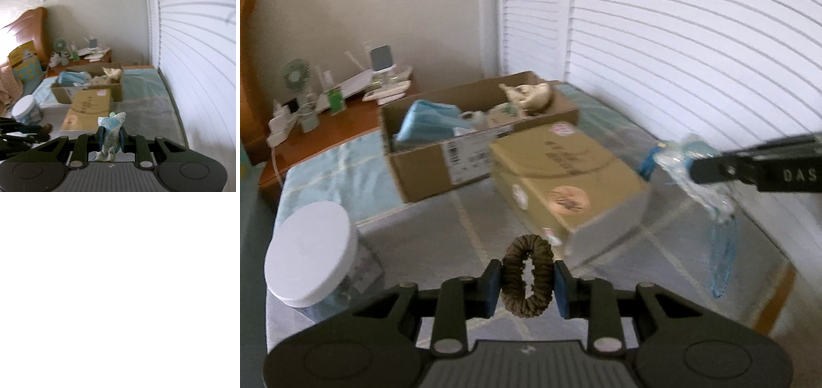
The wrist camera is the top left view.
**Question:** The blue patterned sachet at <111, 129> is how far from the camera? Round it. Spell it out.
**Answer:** five inches

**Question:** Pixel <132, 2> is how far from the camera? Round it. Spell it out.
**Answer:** twenty-eight inches

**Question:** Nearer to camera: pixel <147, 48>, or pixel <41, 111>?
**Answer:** pixel <41, 111>

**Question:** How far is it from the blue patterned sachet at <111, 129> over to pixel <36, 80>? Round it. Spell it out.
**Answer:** thirty-six inches

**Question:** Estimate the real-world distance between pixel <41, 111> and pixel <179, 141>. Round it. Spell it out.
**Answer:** sixteen inches

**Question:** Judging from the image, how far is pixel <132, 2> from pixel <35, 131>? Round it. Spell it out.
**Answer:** thirty-nine inches

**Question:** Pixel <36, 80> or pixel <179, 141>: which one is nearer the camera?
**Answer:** pixel <179, 141>

